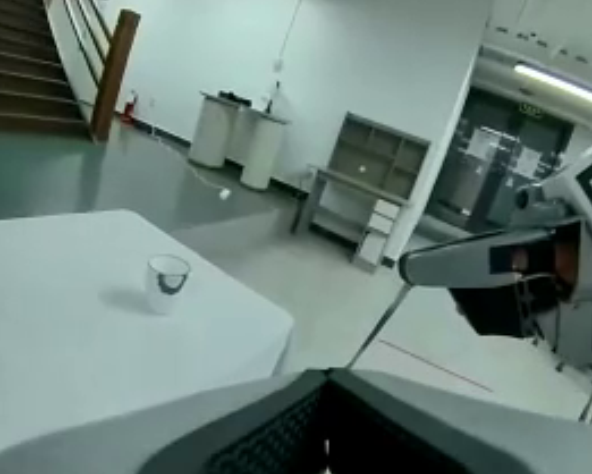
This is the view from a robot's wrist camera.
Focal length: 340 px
1. Please compute the straight-line distance between the surface at (588,341) and the surface at (300,243). Give it in m. No need to be exact. Reply in plain English.
Best guess: 3.0 metres.
2. Which one is farther, camera-wise: the surface at (588,341) or the surface at (368,44)? Reply in plain English.
The more distant is the surface at (368,44).
3. Need depth of the surface at (300,243) from the camera. Give it in m. No need to be exact. Reply in plain English.
About 3.2 metres from the camera.
4. How far away from the viewer does the surface at (348,252) sit (m)? No need to be exact. Reply in plain English.
Roughly 3.4 metres from the viewpoint.
5. Using depth, how far is the surface at (368,44) from the surface at (227,159) (m)? No need to be exact. Reply in plain English.
2.0 metres or so.
6. Tell me the distance from the viewpoint to the surface at (579,325). Give it in m. No need to be exact. Reply in plain English.
I'd estimate 0.2 metres.
